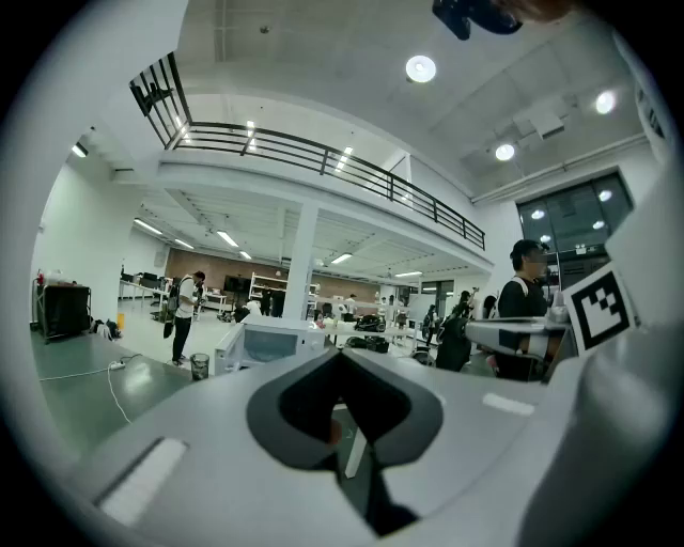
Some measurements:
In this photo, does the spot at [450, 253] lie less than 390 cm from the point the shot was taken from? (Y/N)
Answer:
Y
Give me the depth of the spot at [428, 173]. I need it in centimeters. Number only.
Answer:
337.3
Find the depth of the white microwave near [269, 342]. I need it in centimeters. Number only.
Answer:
79.0
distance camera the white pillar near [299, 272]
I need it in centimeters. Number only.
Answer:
182.7
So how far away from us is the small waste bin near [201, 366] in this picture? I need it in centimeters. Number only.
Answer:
126.3
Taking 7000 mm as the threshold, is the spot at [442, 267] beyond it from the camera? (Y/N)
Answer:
N
